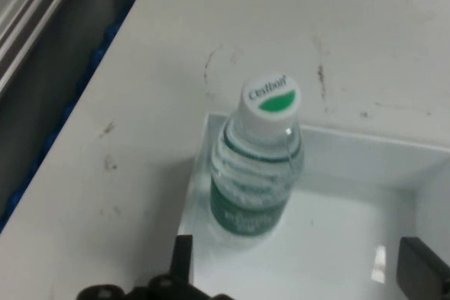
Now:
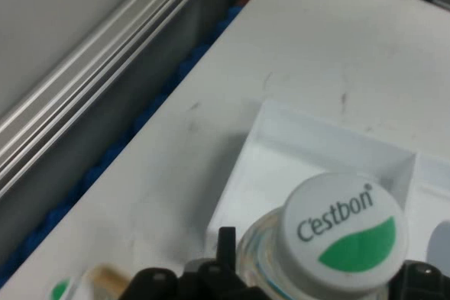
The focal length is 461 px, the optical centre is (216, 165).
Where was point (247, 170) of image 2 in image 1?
[203, 219]
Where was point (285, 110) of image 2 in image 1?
hidden
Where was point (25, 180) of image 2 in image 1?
out of view
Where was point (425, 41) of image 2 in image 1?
out of view
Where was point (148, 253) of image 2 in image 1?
out of view
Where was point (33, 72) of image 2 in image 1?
out of view
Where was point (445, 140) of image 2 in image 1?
out of view
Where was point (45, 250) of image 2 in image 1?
out of view
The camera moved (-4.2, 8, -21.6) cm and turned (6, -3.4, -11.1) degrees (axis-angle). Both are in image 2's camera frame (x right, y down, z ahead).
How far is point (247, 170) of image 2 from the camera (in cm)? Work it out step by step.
In image 1: (203, 219)
Lens distortion: small
Corrected for the turn = (203, 219) rotated by (-6, 3.4, 11.1) degrees = (215, 267)
Disparity in y = 267 - 170 = 97 px
Pixels from centre = 267 - 165 = 102 px
Depth = (focal length * move down - pixels from centre * move ahead) / disparity = (461 * 8 - 102 * (-21.6)) / 97 = (3688 - (-2203.2)) / 97 = 5891.2 / 97 = 60.7 cm
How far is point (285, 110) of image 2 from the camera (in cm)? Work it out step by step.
In image 1: hidden, so can't triangulate
Estimated depth ~ 59.6 cm
